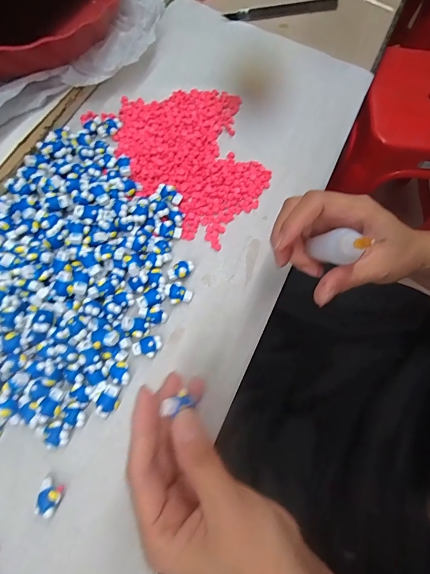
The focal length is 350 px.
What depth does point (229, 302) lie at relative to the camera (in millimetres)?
290

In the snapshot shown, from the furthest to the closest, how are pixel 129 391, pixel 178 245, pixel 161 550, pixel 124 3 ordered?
pixel 124 3 > pixel 178 245 > pixel 129 391 > pixel 161 550

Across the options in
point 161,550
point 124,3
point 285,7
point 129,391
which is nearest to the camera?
point 161,550

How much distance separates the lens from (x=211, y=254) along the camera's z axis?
0.300m

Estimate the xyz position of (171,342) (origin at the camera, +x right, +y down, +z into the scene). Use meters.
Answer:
(-0.033, 0.042, 0.276)

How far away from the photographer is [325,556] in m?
0.305

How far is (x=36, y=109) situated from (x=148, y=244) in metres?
0.165

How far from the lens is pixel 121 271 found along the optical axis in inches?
11.07

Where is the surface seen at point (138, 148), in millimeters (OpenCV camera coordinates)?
(-70, -127, 315)

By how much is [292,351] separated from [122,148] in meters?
0.268

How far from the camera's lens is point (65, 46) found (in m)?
0.291

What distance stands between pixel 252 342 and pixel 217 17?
0.366 meters

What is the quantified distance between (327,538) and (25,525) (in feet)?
0.781

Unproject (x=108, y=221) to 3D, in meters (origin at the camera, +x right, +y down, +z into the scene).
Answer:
(-0.085, -0.054, 0.284)

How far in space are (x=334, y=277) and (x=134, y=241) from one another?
0.510 feet

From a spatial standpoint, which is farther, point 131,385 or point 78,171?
point 78,171

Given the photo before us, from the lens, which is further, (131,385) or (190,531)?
(131,385)

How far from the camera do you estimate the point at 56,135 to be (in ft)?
1.020

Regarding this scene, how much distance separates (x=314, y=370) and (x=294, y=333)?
43 millimetres

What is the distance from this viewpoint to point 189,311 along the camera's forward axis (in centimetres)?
28.5

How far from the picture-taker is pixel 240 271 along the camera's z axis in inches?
11.69

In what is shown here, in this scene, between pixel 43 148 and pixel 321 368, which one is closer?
pixel 43 148

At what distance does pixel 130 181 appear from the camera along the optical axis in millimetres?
302
